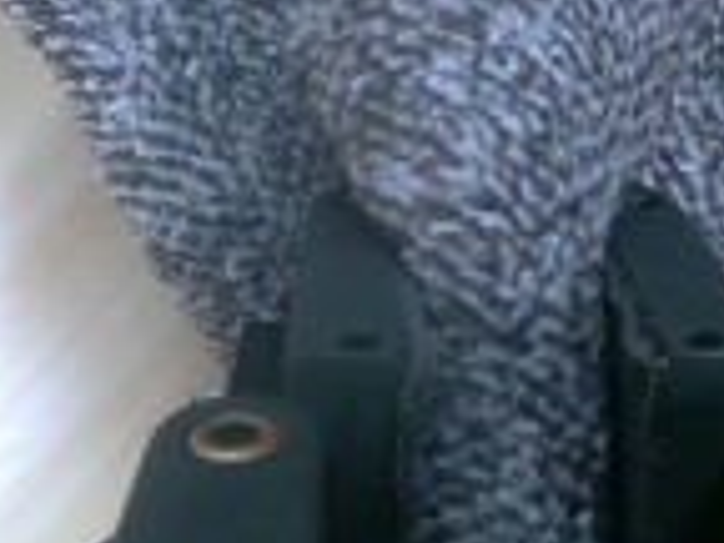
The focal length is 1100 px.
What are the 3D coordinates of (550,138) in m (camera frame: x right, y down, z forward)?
(0.015, -0.011, 0.087)

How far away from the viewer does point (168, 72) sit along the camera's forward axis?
107mm

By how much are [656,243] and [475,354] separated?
0.060ft

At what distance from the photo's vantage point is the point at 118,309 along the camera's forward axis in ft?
0.497

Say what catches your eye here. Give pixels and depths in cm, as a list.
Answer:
- grey cloth [444, 2]: 8.9 cm

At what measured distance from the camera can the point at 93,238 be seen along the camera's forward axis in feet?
0.503

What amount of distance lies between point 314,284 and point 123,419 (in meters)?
0.072

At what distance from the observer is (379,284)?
0.084 metres

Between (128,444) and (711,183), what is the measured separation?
3.25 inches

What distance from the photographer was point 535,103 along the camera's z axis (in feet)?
0.288

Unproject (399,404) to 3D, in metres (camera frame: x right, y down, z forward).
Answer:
(0.003, 0.009, 0.077)

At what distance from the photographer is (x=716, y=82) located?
0.358 ft

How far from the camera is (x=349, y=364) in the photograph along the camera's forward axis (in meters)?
0.076

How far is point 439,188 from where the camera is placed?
8.6 cm

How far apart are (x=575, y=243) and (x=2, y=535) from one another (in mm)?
88
